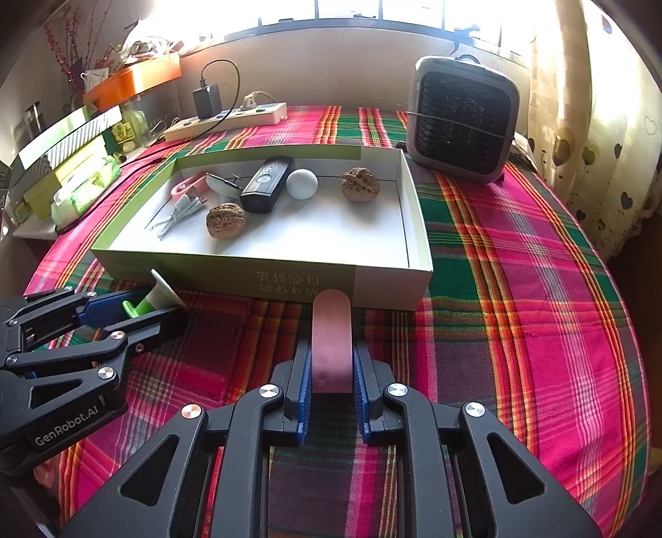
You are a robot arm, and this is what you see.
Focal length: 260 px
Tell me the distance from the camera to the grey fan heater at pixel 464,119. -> Around 0.186 metres.
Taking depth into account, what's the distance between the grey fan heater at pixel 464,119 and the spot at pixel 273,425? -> Around 0.275 metres.
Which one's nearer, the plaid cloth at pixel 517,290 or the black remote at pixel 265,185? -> The plaid cloth.
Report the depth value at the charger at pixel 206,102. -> Around 0.351 metres.
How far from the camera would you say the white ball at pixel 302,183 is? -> Around 0.194 metres.
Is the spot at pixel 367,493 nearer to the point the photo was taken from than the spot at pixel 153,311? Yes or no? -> Yes.
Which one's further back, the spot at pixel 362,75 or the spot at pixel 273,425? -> The spot at pixel 362,75.
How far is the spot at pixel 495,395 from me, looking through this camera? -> Around 0.104 metres.
